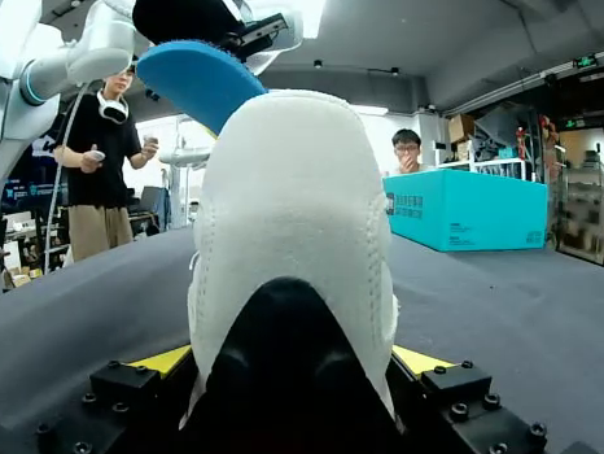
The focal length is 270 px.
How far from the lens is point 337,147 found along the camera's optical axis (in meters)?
0.081

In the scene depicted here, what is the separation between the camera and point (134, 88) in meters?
4.409

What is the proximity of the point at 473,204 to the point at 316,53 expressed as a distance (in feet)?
15.723

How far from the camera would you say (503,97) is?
3031 millimetres

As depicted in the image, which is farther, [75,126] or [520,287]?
[75,126]

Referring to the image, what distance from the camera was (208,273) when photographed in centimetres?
7.9

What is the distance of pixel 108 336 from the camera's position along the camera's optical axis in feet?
0.489

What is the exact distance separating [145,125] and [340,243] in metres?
5.879

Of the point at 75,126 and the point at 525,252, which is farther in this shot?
the point at 75,126

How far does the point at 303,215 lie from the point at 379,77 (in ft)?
18.498

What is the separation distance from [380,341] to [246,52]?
0.225 metres

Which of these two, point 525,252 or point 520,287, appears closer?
point 520,287

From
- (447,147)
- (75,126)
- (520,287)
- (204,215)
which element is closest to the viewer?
(204,215)

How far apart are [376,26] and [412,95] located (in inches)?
75.71

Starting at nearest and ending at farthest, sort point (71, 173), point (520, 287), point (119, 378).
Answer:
point (119, 378), point (520, 287), point (71, 173)

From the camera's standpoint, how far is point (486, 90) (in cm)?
322.4

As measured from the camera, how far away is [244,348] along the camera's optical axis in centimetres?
6.7

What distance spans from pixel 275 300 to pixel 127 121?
1.535 meters

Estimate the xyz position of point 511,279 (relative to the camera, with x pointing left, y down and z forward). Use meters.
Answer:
(-0.258, 0.057, 0.257)

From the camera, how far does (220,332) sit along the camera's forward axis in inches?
2.97

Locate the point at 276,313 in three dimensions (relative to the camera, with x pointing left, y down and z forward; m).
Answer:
(0.007, 0.022, 0.068)

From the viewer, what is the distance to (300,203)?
0.077 metres

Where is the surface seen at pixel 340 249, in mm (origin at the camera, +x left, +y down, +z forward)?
(-11, 6, 76)
